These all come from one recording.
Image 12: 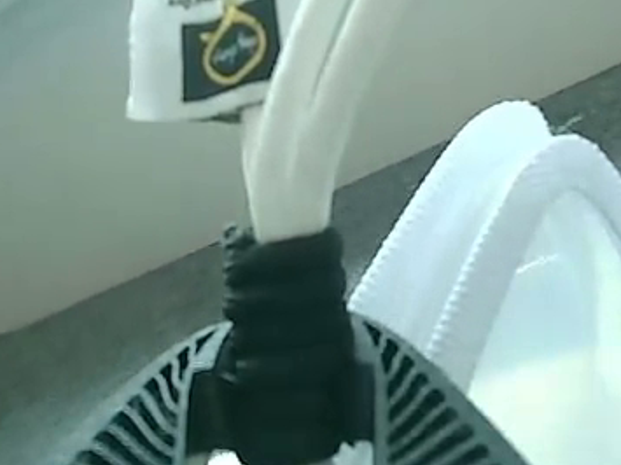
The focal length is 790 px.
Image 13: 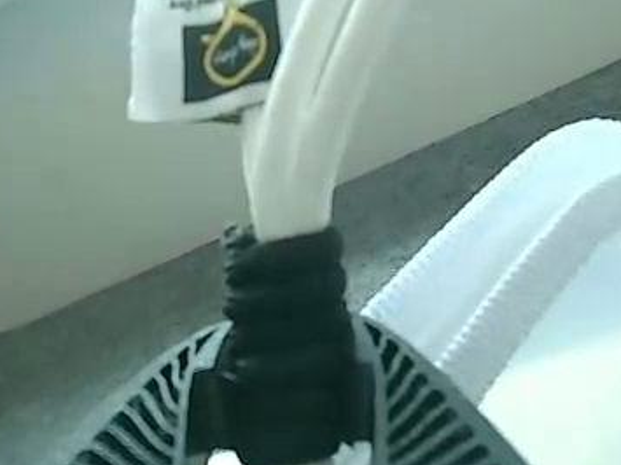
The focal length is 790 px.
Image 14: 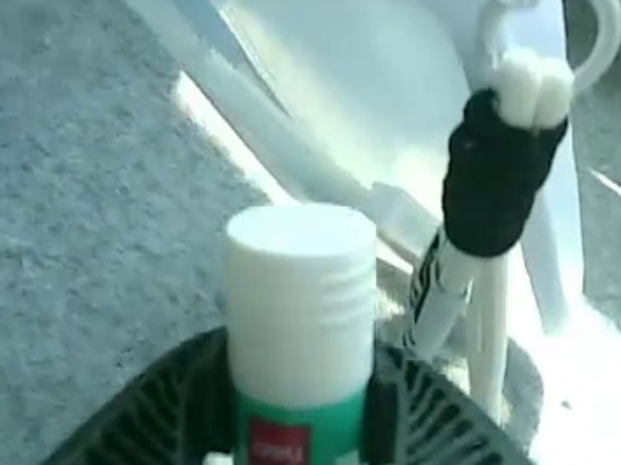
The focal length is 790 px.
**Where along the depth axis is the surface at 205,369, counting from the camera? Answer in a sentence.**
In this image, the depth of the surface at 205,369 is roughly 12 cm.

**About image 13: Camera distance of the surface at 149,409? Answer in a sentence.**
The surface at 149,409 appears at a camera distance of 11 cm.

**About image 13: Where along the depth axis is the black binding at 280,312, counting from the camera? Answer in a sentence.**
The depth of the black binding at 280,312 is 11 cm.

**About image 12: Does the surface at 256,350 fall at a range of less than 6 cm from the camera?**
No.

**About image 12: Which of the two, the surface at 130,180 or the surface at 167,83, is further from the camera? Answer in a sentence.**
Of the surface at 130,180 and the surface at 167,83, the one farther from the camera is the surface at 130,180.

